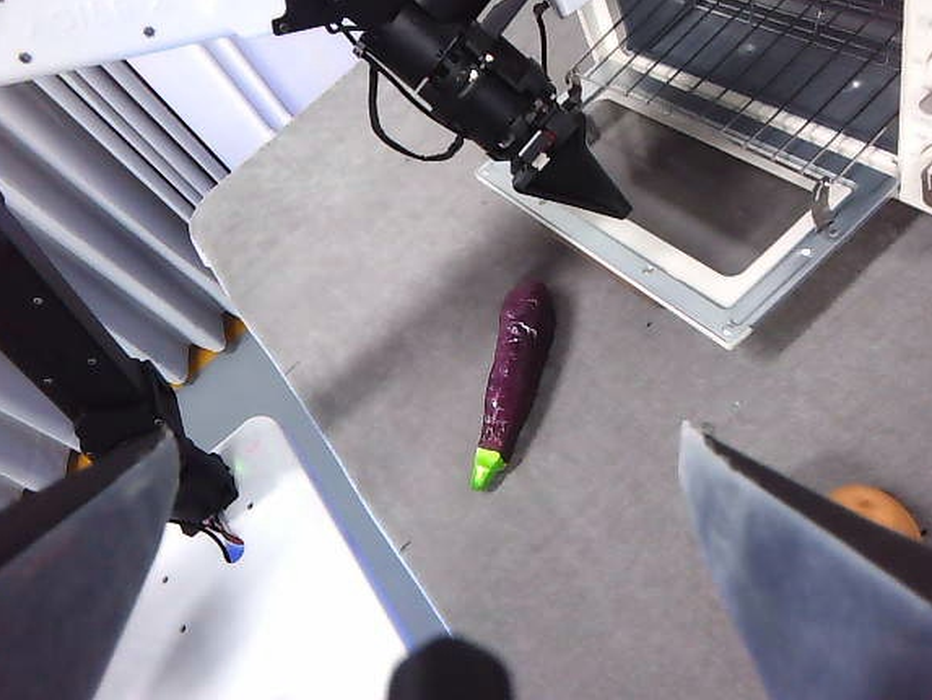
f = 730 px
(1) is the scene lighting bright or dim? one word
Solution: bright
(2) Range to the dark purple eggplant at <516, 370> in inches?
Solution: 22 in
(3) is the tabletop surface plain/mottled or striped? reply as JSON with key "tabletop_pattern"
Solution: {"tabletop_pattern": "plain/mottled"}
(4) Checking alignment with the dark purple eggplant at <516, 370>: does the arm go left or right?
Solution: right
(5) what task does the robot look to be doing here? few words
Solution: probably picking up the eggplant
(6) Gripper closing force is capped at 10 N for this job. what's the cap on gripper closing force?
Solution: 10 N
